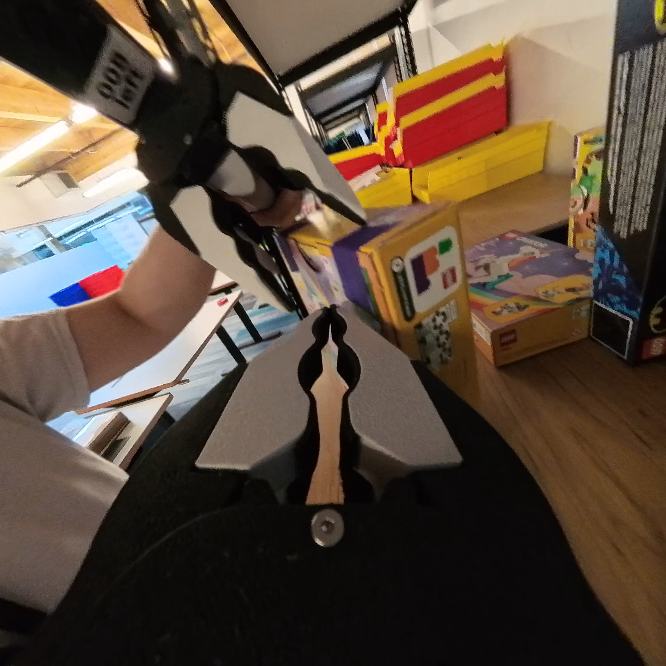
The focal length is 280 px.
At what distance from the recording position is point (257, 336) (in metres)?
3.280

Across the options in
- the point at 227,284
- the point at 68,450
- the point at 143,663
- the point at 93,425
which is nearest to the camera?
the point at 143,663

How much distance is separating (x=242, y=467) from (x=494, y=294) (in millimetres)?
310

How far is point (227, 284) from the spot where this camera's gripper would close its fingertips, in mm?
2943

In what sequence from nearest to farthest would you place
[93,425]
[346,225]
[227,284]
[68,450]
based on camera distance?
[346,225] < [68,450] < [93,425] < [227,284]

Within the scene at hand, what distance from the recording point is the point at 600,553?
153 millimetres

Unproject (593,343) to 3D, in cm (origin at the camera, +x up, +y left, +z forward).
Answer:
(-1.0, -24.1, 25.9)

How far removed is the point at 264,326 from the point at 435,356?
3.633 meters

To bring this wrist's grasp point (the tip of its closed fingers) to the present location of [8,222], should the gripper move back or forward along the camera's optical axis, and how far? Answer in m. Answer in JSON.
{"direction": "forward", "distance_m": 4.110}

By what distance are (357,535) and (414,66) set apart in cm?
174.8

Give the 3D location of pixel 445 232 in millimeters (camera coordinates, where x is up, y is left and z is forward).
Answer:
(41, -46, 115)

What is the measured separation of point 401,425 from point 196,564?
5.1cm

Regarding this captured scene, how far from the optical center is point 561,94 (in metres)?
0.604

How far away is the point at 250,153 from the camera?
155 mm

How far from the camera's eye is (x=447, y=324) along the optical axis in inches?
5.28

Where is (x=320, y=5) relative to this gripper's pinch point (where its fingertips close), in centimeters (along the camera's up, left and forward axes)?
(98.9, 3.7, 70.0)

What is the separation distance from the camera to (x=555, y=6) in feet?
1.821

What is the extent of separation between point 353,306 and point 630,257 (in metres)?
0.207

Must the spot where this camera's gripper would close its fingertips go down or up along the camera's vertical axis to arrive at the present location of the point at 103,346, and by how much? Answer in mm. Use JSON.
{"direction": "down", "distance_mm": 29}

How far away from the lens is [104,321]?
347mm

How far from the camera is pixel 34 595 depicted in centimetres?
22.4

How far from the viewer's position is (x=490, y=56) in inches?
27.95

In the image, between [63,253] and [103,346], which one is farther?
[63,253]

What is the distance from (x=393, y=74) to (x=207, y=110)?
244.9 cm

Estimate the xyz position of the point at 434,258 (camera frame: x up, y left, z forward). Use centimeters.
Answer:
(3.1, -4.2, 11.6)

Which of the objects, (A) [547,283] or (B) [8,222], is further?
(B) [8,222]
